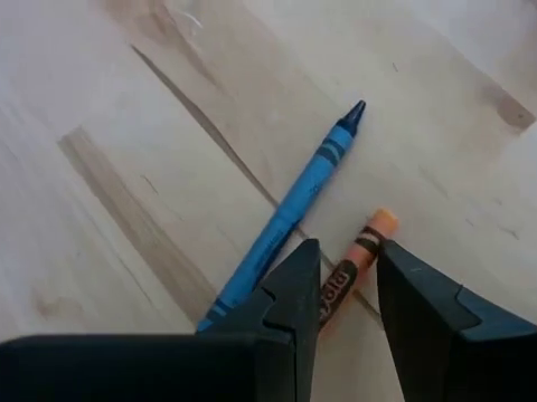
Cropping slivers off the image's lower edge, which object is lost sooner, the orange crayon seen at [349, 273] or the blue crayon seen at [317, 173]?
The orange crayon.
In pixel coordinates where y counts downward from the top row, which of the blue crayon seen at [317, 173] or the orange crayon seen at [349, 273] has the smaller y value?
The blue crayon.
